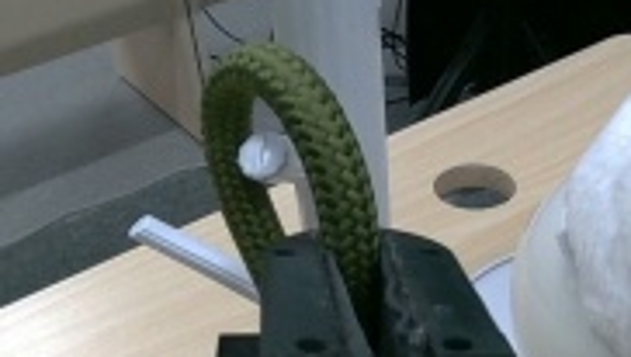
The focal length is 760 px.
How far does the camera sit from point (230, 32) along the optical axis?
2.181 meters

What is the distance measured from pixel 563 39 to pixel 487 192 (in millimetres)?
1014

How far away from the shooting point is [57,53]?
154.3cm

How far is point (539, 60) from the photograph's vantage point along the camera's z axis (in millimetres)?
1443

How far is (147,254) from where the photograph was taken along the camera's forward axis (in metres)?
0.443

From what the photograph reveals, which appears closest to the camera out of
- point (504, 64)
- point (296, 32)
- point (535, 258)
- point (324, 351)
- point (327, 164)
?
point (324, 351)

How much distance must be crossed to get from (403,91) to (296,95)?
161.9 cm

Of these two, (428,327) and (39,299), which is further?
(39,299)

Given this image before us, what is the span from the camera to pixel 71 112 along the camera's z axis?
206.1cm

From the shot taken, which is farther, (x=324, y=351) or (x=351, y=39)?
(x=351, y=39)

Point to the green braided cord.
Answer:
(303, 154)

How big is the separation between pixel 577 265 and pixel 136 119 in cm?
185.2

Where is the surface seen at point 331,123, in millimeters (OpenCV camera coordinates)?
(2, -8, 106)

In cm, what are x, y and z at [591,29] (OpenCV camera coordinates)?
(46.6, -25.0, 131.3)

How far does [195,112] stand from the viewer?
1.807 meters

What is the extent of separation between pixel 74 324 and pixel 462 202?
0.235 meters

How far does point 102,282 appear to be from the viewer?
424 millimetres

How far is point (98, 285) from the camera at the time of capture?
42.2 centimetres
